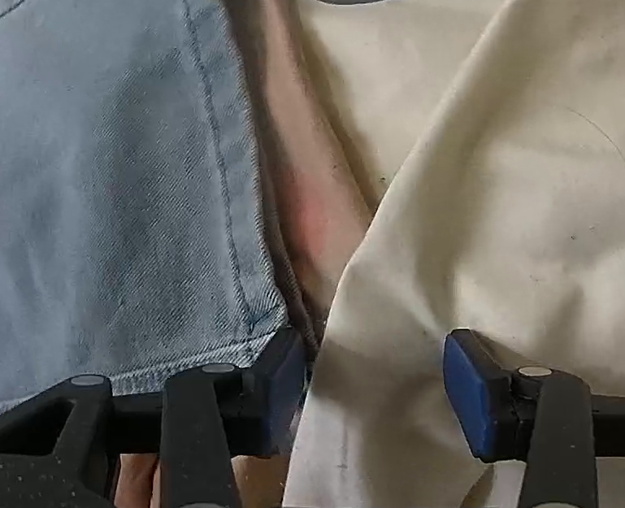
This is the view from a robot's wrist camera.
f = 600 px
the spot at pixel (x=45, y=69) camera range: 0.24m
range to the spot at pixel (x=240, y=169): 0.20m
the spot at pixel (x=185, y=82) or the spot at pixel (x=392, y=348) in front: The spot at pixel (x=392, y=348)
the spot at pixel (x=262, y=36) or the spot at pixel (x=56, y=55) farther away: The spot at pixel (x=56, y=55)
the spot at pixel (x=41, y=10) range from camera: 0.24m
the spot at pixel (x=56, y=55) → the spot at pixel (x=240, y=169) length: 0.11m
